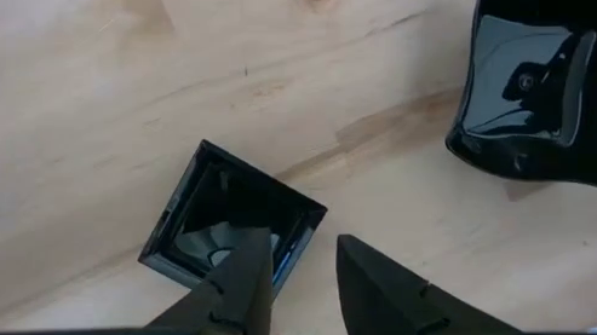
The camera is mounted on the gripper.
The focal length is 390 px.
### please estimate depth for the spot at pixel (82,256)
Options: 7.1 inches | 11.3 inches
7.1 inches

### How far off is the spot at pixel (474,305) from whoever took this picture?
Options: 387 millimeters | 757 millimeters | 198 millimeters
198 millimeters

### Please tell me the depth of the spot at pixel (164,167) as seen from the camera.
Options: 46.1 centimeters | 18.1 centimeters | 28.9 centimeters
18.1 centimeters

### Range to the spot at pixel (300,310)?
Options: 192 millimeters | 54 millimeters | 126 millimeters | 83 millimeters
192 millimeters

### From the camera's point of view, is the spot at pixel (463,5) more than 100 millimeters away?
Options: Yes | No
Yes

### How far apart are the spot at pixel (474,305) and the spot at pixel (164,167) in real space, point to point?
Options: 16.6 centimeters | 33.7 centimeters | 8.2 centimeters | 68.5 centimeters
16.6 centimeters

